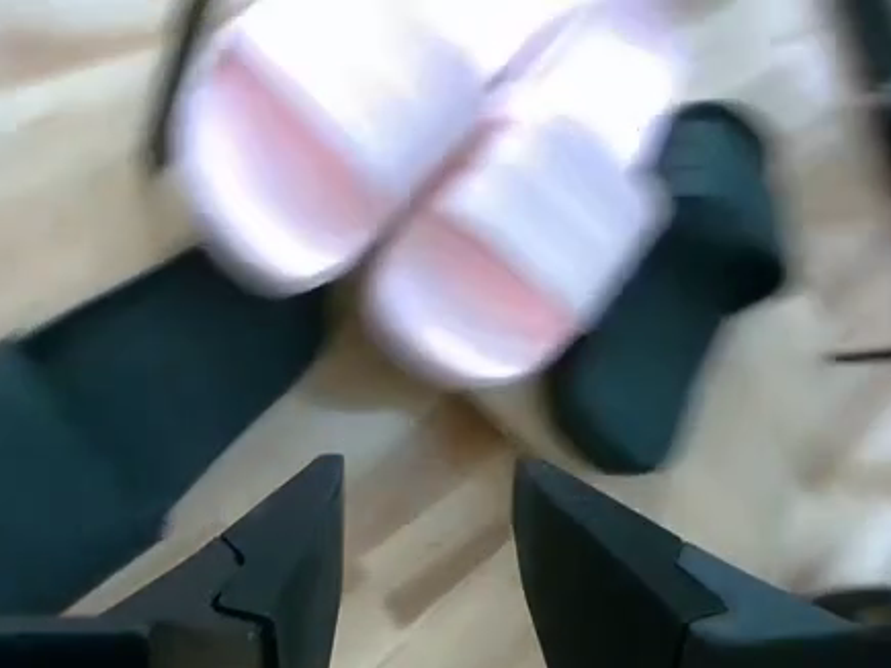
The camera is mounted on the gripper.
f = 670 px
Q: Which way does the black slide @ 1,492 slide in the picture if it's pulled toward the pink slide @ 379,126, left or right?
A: right
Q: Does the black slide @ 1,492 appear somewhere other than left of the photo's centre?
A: no
